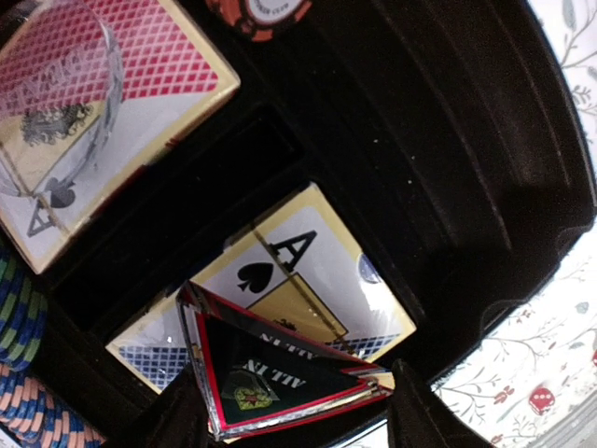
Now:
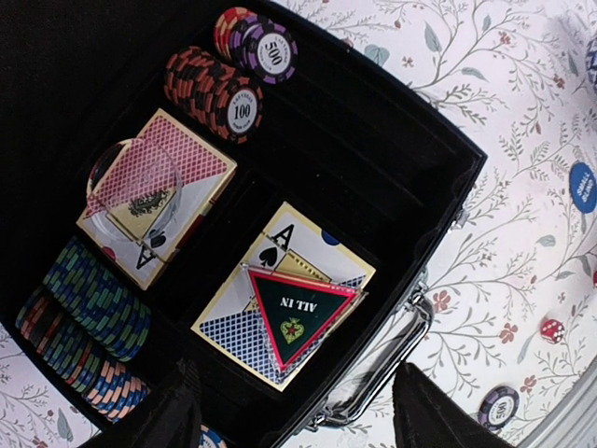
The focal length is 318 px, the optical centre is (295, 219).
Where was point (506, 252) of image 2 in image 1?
[544, 312]
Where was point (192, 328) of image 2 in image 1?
[108, 347]
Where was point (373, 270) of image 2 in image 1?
[413, 328]
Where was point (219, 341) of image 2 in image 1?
[148, 374]
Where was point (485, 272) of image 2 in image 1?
[517, 330]
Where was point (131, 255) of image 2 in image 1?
[19, 210]
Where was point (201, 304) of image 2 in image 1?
[124, 314]
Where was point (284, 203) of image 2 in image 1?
[312, 186]
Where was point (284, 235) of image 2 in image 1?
[295, 248]
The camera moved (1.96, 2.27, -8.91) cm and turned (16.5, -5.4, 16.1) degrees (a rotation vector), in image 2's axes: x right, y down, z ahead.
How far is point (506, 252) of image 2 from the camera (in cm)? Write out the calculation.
In image 1: (544, 312)
Lens distortion: too large to triangulate
Depth ~ 20.6 cm
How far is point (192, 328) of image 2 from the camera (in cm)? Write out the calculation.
In image 1: (108, 347)
Lens distortion: too large to triangulate
Depth ~ 16.7 cm
